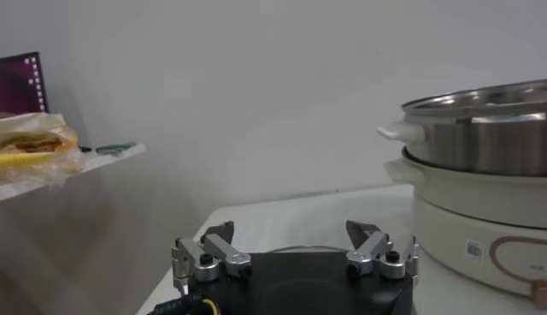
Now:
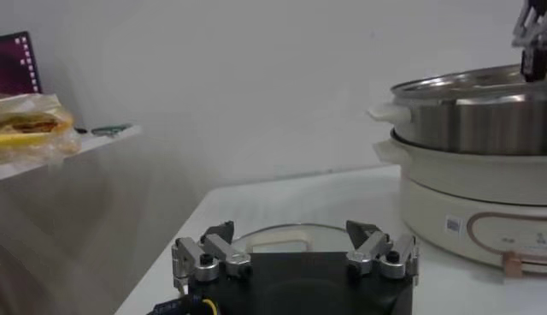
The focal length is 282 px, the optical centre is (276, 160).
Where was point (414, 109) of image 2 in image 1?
[427, 128]
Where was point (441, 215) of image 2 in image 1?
[460, 239]
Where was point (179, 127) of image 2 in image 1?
[184, 146]
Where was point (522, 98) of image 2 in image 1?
[542, 116]
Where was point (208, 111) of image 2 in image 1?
[213, 130]
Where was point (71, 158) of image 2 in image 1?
[74, 178]
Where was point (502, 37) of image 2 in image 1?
[508, 55]
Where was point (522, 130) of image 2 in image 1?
out of view
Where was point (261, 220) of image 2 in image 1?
[267, 242]
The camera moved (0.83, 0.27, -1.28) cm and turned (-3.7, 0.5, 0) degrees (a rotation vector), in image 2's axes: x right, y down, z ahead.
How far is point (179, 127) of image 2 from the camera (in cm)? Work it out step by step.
Match in image 1: (184, 146)
Lens distortion: small
Corrected for the turn = (184, 146) rotated by (3.7, -0.5, 0) degrees = (181, 128)
Shift in x = 181 - 179 = 2 px, too small to triangulate
Depth by eye: about 76.3 cm
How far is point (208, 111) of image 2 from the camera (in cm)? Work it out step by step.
Match in image 1: (213, 130)
Lens distortion: small
Corrected for the turn = (213, 130) rotated by (3.7, -0.5, 0) degrees = (210, 111)
Shift in x = 210 - 208 = 2 px, too small to triangulate
Depth by eye: about 74.3 cm
